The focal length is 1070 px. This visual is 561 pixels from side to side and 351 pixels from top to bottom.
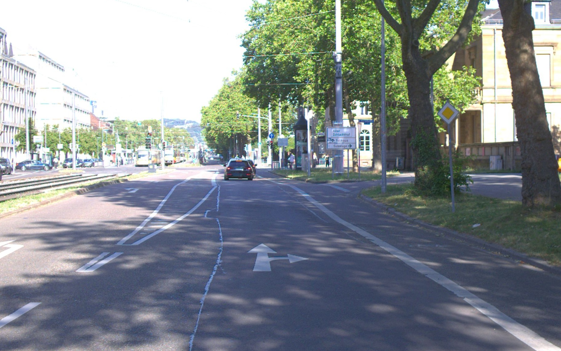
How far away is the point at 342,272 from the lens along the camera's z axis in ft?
48.3

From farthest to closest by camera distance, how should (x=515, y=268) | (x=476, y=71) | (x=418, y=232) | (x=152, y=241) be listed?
(x=476, y=71) > (x=418, y=232) > (x=152, y=241) > (x=515, y=268)

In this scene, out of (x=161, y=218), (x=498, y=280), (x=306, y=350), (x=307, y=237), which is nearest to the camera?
(x=306, y=350)

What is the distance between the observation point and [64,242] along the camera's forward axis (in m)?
18.7

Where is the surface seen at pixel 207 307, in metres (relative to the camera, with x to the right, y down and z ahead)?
(-0.76, 1.37, 11.15)

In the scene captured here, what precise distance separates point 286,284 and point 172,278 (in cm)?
155

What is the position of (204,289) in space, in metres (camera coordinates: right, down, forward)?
(-0.90, 1.34, 12.63)

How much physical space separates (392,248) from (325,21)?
50.3 metres

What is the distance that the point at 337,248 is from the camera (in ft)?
61.7

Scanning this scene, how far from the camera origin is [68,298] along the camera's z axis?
37.9 feet

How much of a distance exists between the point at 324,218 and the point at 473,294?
1615 cm

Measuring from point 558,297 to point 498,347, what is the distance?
3.81 m

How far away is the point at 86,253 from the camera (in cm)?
1688

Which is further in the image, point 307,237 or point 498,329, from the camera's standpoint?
point 307,237

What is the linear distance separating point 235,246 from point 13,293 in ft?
24.1

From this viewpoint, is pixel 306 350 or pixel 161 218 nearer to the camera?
pixel 306 350

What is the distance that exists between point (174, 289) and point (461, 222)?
12.8 m

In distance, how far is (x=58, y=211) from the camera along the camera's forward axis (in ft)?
94.7

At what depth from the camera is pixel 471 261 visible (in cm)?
1715

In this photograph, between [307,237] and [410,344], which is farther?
[307,237]

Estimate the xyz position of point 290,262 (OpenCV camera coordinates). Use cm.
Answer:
(16, 130, 1599)

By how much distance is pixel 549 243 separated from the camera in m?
18.0

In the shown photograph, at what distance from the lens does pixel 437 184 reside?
112ft
